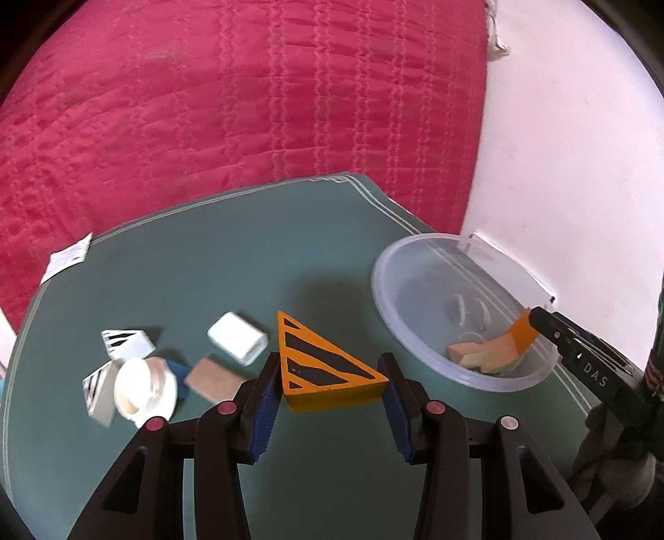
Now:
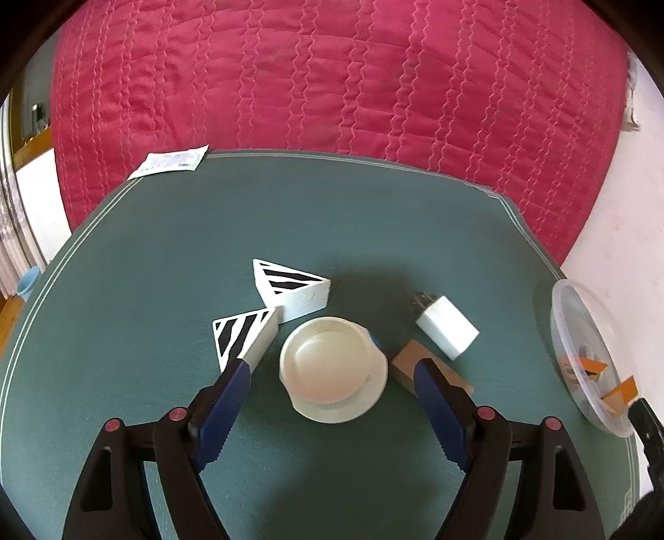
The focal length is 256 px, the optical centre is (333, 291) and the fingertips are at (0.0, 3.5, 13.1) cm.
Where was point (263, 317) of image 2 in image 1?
[106, 369]
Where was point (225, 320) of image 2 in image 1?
[89, 377]
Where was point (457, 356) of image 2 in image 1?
[244, 361]
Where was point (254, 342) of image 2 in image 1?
[103, 387]
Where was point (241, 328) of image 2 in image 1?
[96, 380]
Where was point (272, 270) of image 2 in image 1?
[111, 336]
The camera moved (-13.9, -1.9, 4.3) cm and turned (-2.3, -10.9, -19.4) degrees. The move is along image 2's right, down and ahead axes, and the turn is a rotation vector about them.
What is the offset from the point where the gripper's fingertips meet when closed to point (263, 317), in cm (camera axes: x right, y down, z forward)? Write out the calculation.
Same point in image 1: (106, 369)
Lens distortion: too large to triangulate
Estimated depth ≈ 14.7 cm
Right of the camera ≈ -4.2 cm
Down from the camera ≈ 1.6 cm
From the fingertips = (right, down, depth) - fingertips = (-4.2, 1.6, 14.7) - (0.0, 3.5, 13.1) = (-4.2, -1.9, 1.6) cm
Is that point where the fingertips would close? no
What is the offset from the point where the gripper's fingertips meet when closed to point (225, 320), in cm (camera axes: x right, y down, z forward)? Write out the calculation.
Same point in image 1: (89, 377)
Lens distortion: too large to triangulate
Estimated depth ≈ 14.1 cm
Right of the camera ≈ -6.4 cm
Down from the camera ≈ 1.7 cm
From the fingertips = (right, down, depth) - fingertips = (-6.4, 1.7, 14.1) - (0.0, 3.5, 13.1) = (-6.4, -1.8, 1.0) cm
Is that point where the fingertips would close? no
